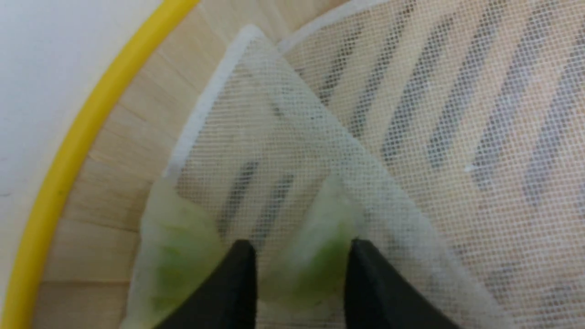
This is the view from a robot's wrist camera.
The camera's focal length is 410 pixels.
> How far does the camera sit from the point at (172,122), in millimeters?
131 mm or so.
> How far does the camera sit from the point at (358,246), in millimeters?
109 mm or so.
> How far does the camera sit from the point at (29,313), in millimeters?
103 mm or so.
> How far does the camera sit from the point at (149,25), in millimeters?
117 mm or so.
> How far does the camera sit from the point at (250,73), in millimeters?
135 mm or so.
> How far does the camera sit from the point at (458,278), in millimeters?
104 mm or so.
